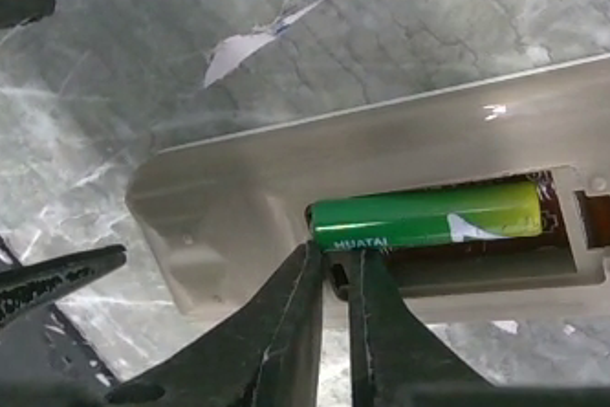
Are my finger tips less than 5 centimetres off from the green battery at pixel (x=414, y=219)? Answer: Yes
